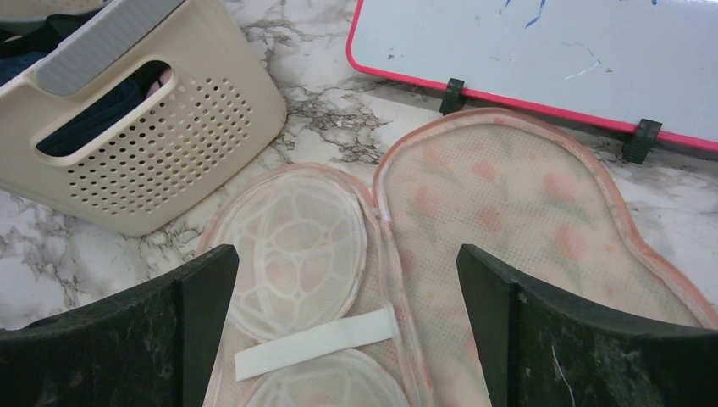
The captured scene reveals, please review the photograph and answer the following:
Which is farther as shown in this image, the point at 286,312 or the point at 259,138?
the point at 259,138

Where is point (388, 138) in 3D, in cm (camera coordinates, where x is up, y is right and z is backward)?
(6.7, 2.6, -36.8)

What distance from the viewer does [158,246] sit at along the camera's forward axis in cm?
39.6

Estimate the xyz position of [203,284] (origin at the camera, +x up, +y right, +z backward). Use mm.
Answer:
(-25, -51, -117)

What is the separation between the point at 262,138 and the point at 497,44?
24.4cm

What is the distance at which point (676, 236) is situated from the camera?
258 millimetres

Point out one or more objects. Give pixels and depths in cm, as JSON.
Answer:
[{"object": "whiteboard", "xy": [542, 51], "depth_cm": 29.3}, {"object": "white strip", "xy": [314, 343], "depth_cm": 29.9}, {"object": "laundry bag", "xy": [508, 220], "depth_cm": 29.7}]

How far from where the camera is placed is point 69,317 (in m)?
0.08

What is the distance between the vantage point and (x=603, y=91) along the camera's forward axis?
0.28 meters

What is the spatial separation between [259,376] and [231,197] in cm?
17.4

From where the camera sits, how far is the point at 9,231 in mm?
483

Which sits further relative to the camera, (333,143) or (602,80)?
(333,143)

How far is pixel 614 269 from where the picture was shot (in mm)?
261

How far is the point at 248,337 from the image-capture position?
1.055ft

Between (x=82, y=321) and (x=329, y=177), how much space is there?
27.0cm

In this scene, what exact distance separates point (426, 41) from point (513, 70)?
0.08 m

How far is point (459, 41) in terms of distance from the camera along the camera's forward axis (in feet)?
1.06

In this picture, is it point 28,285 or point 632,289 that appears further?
point 28,285
